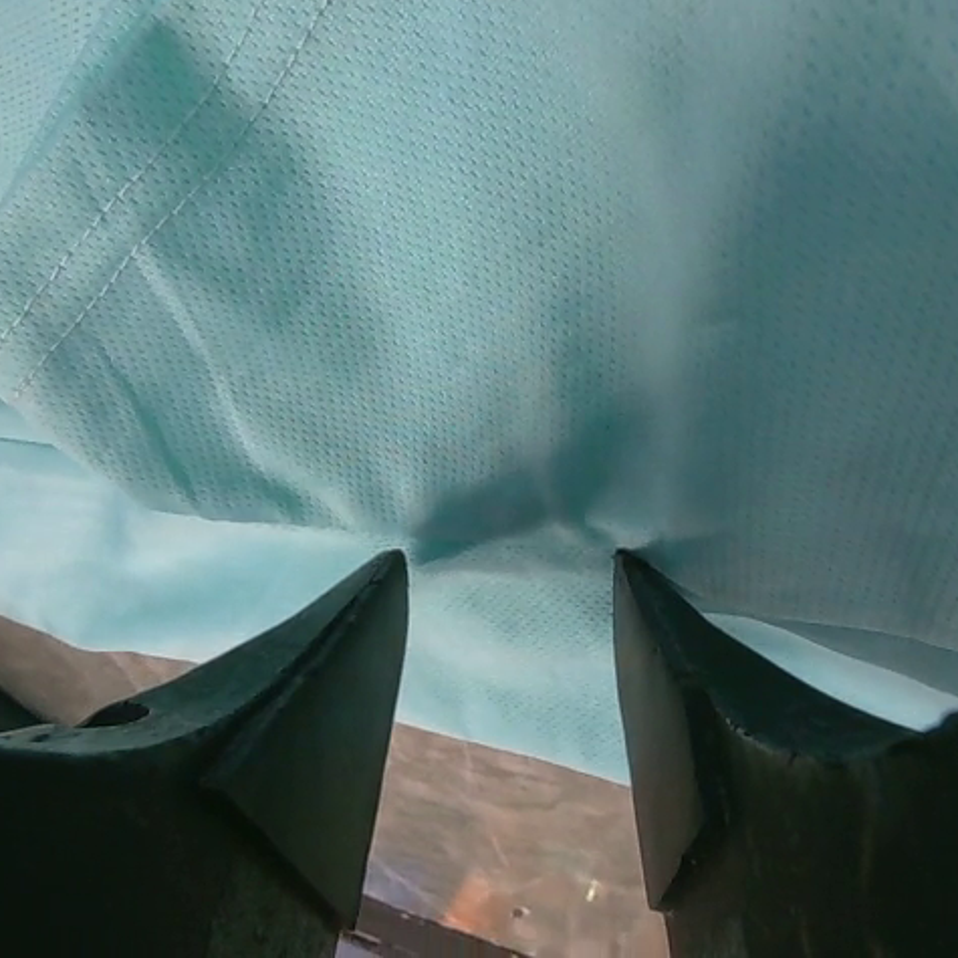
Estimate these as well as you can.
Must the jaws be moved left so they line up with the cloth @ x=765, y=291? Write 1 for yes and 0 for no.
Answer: 0
